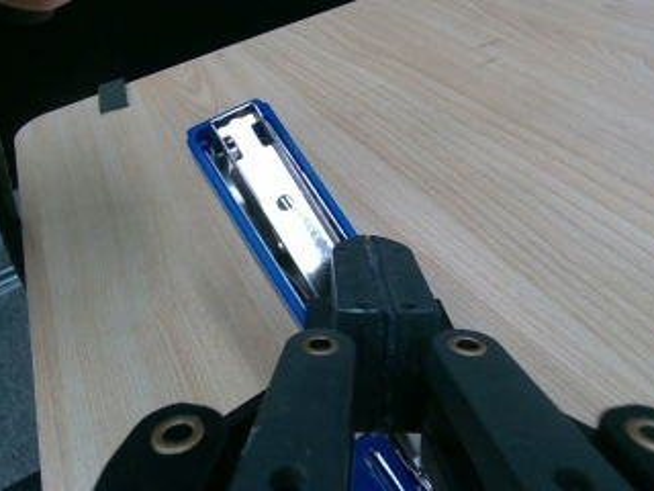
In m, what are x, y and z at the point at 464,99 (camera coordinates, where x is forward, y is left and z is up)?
(0.266, -0.083, 0.088)

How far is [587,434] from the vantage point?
0.057 metres

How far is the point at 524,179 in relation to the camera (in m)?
0.211

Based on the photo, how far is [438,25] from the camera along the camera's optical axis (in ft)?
1.120

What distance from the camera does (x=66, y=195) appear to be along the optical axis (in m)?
0.257

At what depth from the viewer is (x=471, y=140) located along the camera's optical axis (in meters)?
0.237

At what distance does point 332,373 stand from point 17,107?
1.233 metres

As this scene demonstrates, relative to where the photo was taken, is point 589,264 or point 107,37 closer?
point 589,264

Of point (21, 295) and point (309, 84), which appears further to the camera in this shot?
point (21, 295)

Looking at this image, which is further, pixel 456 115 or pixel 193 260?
pixel 456 115

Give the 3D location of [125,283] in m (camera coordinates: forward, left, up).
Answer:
(0.202, 0.091, -0.017)

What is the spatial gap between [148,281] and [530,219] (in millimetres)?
172

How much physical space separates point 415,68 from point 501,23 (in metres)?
0.089

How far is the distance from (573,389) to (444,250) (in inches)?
2.79

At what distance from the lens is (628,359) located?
14.5 cm

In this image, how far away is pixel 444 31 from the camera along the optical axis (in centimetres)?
33.3

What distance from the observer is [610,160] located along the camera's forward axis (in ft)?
0.691
